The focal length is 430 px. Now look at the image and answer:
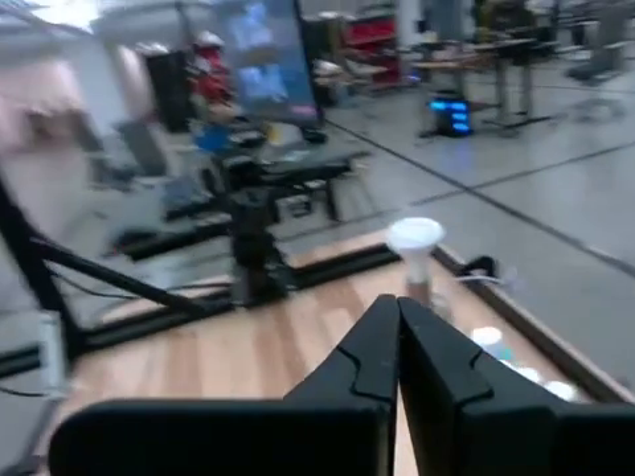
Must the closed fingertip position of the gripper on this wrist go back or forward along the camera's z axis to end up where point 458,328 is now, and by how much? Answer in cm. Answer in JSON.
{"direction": "forward", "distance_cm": 58.3}

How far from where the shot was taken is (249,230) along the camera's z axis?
82.6 cm

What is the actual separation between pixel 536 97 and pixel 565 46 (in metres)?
0.67

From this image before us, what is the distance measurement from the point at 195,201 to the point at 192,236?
0.16 metres

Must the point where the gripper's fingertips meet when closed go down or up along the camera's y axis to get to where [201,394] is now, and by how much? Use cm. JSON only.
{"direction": "down", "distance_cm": 22.3}

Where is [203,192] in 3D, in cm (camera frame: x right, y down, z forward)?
(-35.9, -14.5, 140.0)

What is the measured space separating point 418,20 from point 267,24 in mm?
4525

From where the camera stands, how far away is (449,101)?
16.035 ft

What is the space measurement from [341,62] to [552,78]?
2.95m

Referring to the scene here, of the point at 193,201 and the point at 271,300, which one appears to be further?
the point at 193,201

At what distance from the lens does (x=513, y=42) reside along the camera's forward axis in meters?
4.61

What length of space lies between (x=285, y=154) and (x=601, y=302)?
1762 mm

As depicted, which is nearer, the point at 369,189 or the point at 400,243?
the point at 400,243

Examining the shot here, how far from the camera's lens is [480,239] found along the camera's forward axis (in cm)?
287.3

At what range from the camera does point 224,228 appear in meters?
1.22

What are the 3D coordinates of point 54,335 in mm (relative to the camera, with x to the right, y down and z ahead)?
(-460, 171, 795)

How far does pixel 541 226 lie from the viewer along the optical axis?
2.84 meters

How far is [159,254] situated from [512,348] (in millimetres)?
931

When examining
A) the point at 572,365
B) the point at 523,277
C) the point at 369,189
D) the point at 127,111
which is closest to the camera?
the point at 572,365

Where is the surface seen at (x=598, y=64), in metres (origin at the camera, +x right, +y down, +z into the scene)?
(3.292, -2.044, 4.720)

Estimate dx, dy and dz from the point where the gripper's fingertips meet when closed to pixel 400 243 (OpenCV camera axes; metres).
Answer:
(0.106, -0.010, 0.540)

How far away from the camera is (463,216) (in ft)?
10.64

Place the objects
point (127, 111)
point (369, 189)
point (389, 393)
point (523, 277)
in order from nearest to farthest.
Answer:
point (389, 393) → point (523, 277) → point (369, 189) → point (127, 111)

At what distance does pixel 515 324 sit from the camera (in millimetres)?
662

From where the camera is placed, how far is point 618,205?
2.88 meters

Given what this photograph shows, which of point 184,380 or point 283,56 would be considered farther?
point 283,56

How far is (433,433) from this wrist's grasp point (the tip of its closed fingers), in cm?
3.9
